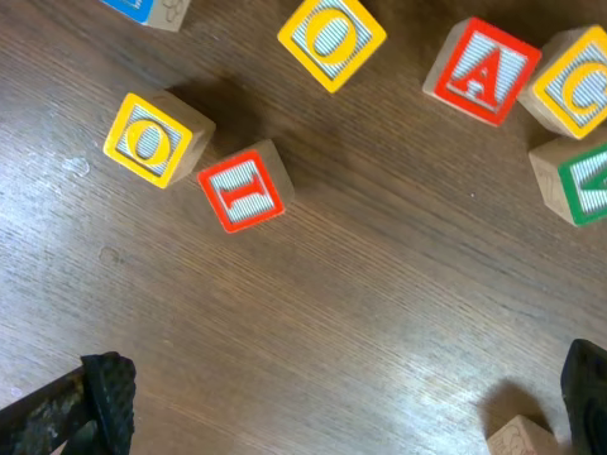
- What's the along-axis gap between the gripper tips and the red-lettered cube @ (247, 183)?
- 9.4 centimeters.
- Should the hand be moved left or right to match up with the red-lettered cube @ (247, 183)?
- Left.
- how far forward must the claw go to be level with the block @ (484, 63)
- 9.2 centimeters.
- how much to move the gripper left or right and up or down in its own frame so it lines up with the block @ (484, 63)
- Right 5.6 centimeters, then up 6.0 centimeters.
